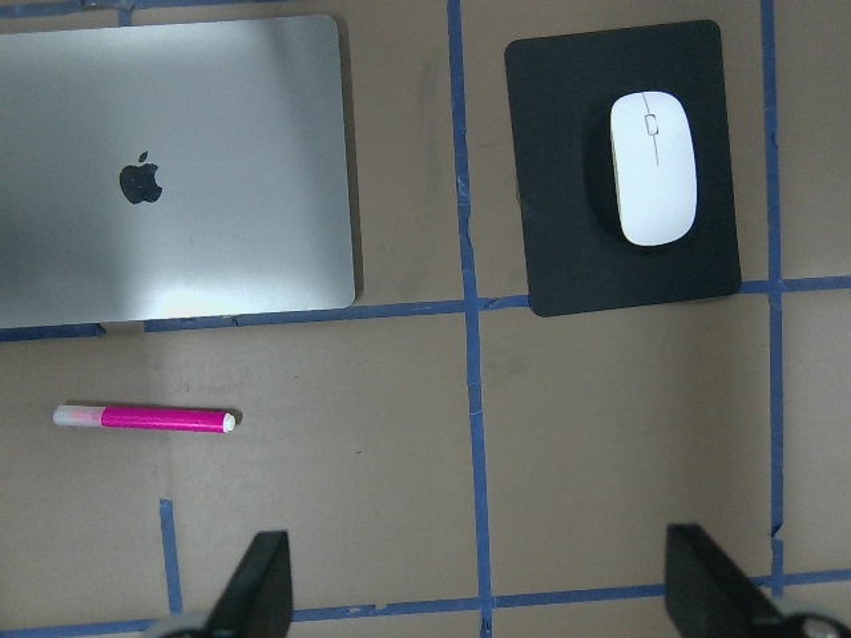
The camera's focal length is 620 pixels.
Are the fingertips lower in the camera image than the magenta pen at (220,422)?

Yes.

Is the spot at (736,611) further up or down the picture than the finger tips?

In the picture, the spot at (736,611) appears further down.

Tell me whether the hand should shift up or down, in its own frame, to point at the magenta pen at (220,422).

Move the gripper down.

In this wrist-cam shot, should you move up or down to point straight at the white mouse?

Should be up.

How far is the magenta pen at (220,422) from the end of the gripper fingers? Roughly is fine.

About 34cm straight-line.

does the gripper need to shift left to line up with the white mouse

no

